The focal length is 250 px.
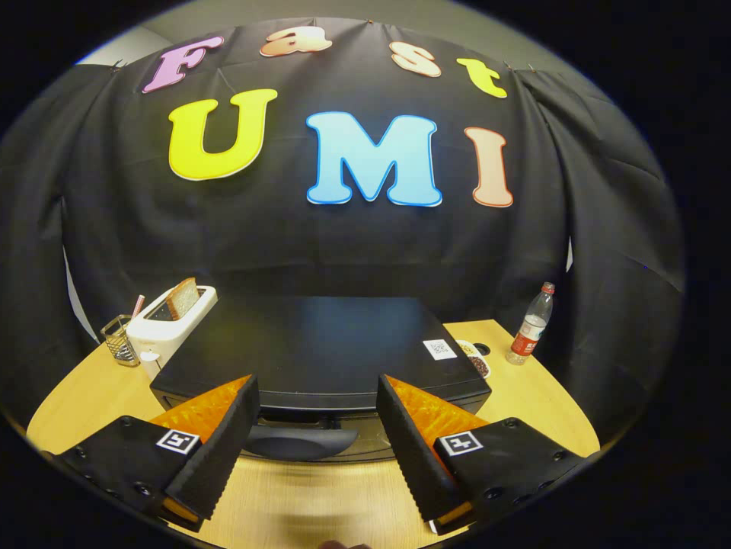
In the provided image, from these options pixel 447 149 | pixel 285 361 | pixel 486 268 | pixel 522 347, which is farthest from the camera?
pixel 486 268

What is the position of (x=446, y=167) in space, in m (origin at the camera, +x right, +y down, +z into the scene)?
(0.231, -0.328, 0.579)

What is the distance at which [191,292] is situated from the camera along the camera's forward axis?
0.36 meters

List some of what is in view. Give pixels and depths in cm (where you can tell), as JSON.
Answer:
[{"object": "white pop-up toaster", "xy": [171, 324], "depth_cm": 26.9}, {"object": "plastic water bottle", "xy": [531, 324]}, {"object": "dark handle", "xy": [299, 441]}, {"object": "wooden table", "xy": [319, 504]}, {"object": "black toaster oven", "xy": [319, 348], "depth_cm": 23.8}, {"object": "wire cup", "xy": [119, 339]}]

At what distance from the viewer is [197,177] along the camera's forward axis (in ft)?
1.48

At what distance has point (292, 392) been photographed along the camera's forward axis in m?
0.17

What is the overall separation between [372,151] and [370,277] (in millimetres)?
368

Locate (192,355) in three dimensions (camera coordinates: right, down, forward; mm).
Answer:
(-172, 96, 189)

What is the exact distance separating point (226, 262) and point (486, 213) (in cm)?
73.4

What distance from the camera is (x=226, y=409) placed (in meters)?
0.08

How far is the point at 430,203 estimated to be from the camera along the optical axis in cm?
60.0

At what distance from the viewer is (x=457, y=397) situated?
17.7 cm

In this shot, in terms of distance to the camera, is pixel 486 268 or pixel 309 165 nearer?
pixel 309 165

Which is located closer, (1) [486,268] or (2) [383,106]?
(2) [383,106]

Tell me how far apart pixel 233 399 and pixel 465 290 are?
2.343 ft

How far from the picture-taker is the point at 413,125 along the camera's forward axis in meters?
0.53

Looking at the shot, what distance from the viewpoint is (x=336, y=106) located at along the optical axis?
0.48 metres

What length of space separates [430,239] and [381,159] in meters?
0.27
